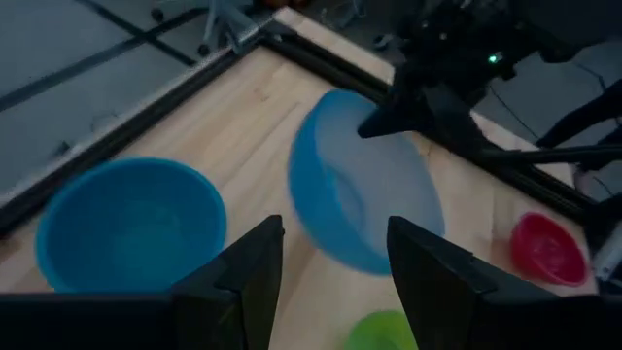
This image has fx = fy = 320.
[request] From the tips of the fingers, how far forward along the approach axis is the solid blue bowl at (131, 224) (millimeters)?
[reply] It's 193 mm.
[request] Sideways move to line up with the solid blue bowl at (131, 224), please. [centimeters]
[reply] 20.1 cm to the left or so.
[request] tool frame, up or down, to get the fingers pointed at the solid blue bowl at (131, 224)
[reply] Go down.
